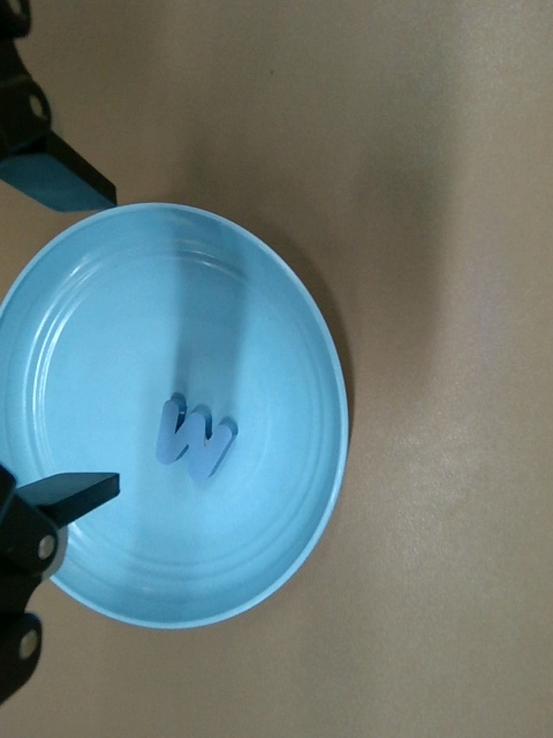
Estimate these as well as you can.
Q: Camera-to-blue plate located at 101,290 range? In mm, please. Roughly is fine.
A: 231 millimeters.
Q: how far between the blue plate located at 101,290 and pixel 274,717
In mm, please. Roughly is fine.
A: 229 millimeters.
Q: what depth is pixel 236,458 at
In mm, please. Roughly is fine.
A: 213 millimeters.
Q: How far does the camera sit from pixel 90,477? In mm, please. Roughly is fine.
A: 140 millimeters.
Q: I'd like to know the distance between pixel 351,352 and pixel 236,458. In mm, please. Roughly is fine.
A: 74 millimeters.
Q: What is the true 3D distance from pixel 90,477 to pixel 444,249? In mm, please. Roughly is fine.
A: 163 millimeters.
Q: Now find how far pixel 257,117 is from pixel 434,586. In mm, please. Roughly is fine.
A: 229 millimeters.
